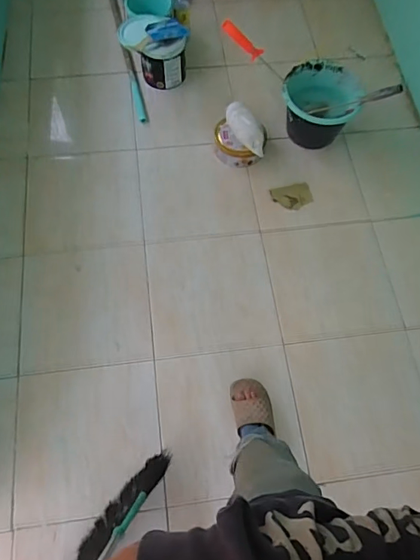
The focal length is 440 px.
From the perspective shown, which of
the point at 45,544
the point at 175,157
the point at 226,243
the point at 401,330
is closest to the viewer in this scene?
the point at 45,544

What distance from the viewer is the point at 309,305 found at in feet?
4.58

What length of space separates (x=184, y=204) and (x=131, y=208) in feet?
0.62

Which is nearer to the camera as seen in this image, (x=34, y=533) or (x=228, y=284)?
(x=34, y=533)

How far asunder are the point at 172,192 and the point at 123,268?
1.164ft

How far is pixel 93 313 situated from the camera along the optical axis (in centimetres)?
136.8

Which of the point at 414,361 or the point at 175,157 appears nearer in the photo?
the point at 414,361

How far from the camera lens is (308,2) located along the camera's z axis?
204.0 centimetres

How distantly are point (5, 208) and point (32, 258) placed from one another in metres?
0.22

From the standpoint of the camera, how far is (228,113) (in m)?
1.64

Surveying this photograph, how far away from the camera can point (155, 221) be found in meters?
1.54

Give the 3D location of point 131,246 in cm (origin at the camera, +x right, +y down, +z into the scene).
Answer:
(-26.2, -11.3, 148.4)

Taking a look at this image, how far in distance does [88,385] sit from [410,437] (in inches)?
35.97

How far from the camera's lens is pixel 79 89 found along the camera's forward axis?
1.86 meters

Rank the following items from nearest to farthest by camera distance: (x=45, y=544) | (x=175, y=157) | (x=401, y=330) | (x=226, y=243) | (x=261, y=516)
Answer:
(x=261, y=516) → (x=45, y=544) → (x=401, y=330) → (x=226, y=243) → (x=175, y=157)

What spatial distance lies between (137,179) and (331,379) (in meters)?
0.96

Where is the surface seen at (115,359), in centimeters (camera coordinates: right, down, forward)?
(-27.9, 23.5, 130.9)

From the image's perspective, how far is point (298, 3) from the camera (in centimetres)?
204.7

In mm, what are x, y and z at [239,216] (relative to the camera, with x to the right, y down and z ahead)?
(101, -222, 1544)

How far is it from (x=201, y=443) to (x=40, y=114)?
142.3 centimetres

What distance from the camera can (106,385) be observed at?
49.23 inches

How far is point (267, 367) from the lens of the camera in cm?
132.7

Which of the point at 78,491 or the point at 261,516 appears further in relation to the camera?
the point at 78,491
